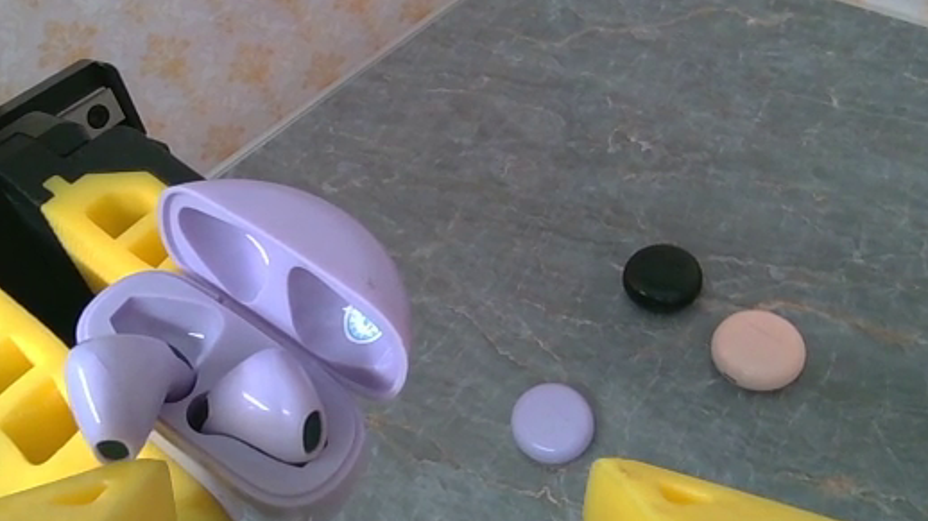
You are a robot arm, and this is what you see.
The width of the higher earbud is 1.5 centimetres.
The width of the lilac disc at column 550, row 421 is 5.0 centimetres.
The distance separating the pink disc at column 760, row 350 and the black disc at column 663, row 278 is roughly 7.3 centimetres.
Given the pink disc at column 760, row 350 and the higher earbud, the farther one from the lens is the pink disc.
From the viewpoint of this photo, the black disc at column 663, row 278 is 45.5 centimetres away.
